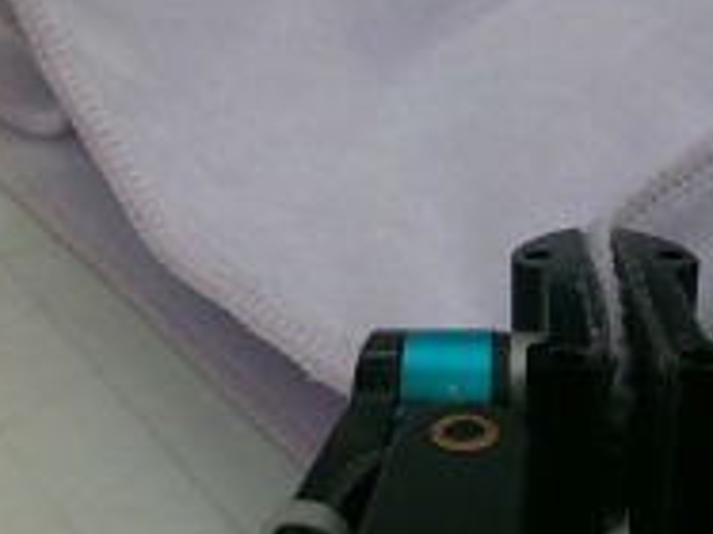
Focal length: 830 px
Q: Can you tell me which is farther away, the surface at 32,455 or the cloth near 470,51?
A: the cloth near 470,51
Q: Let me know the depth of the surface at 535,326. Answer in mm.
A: 97 millimetres
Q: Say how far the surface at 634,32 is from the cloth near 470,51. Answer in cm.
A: 5.4 centimetres
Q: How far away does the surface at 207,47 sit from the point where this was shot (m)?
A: 0.209 metres
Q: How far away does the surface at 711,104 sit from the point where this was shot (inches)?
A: 8.3 inches
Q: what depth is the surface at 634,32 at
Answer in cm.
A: 24.6 centimetres
